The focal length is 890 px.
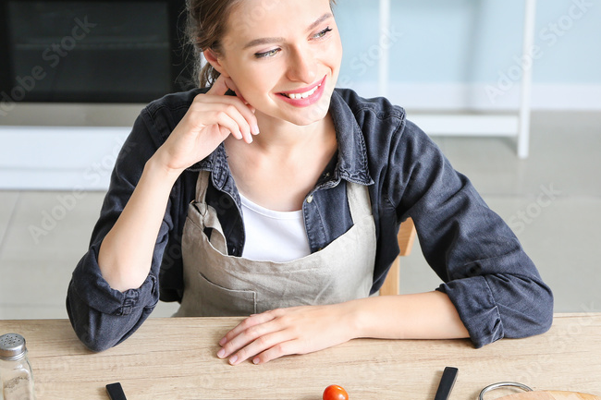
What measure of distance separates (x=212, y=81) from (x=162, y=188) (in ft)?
1.27

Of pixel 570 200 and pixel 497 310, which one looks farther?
pixel 570 200

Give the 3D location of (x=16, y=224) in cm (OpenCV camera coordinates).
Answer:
(-104, 9, 321)

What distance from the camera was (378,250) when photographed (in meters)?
1.67

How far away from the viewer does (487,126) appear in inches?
146

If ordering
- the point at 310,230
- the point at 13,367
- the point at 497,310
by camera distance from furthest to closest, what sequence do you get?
the point at 310,230 > the point at 497,310 > the point at 13,367

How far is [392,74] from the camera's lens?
13.1ft

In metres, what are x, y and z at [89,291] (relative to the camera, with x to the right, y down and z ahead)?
(-0.32, 0.14, 1.32)

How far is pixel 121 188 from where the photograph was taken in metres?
1.47

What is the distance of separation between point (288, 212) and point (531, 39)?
2.43 m

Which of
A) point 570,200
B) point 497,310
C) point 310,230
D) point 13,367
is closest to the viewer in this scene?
point 13,367

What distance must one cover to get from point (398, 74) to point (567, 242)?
1.23 meters

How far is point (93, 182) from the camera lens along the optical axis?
11.2 ft

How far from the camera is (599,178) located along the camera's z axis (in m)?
3.53

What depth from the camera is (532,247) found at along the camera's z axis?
3115mm

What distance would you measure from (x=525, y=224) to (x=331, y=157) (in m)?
1.85

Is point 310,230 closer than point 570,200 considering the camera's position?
Yes

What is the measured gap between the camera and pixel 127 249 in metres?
1.36

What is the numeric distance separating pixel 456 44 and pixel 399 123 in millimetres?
2504

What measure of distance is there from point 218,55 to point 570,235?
2067 millimetres

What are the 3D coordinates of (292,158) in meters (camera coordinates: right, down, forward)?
(-0.01, -0.07, 1.56)

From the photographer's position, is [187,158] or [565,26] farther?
[565,26]

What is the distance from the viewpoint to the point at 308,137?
1553 mm
